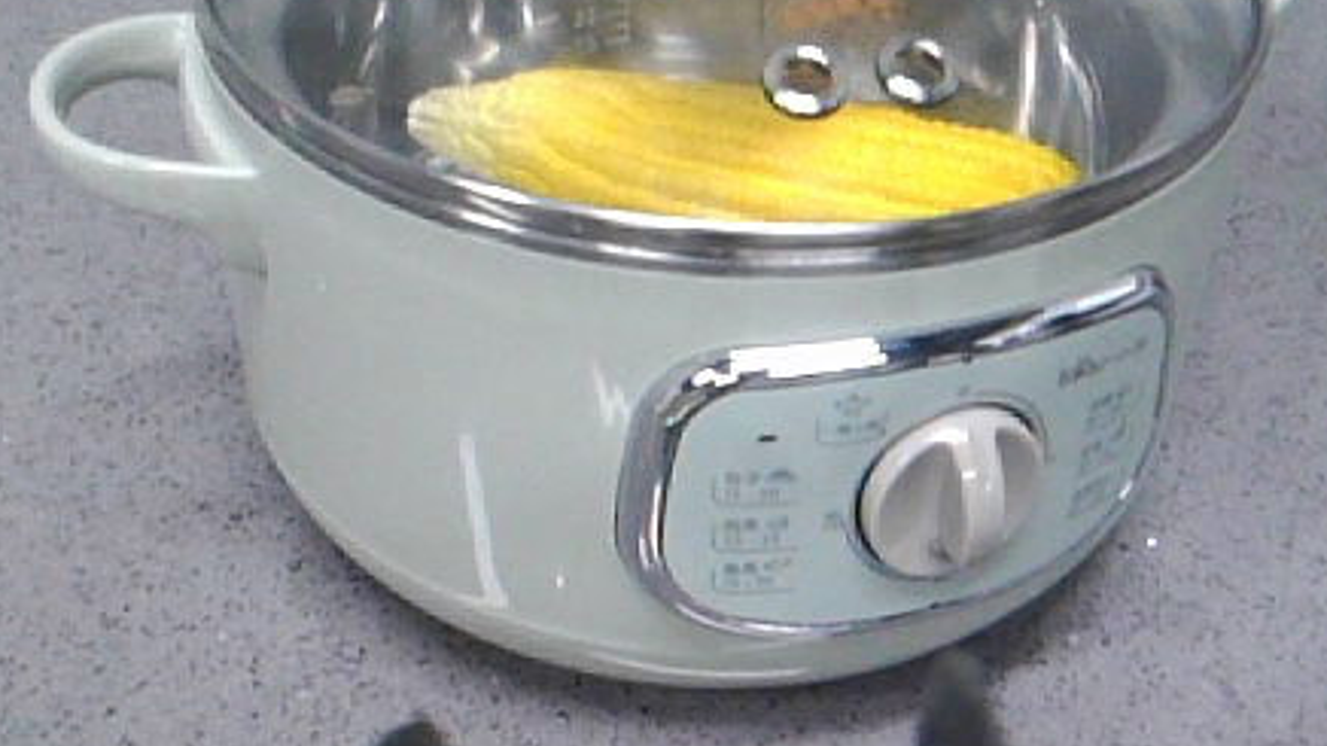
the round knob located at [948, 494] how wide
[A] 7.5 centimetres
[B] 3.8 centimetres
[B]
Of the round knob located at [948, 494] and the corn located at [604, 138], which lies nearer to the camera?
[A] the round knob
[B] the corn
[A]
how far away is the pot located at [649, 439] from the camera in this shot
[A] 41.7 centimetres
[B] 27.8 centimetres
[B]
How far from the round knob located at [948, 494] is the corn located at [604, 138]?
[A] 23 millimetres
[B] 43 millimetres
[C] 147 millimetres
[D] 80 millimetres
[C]
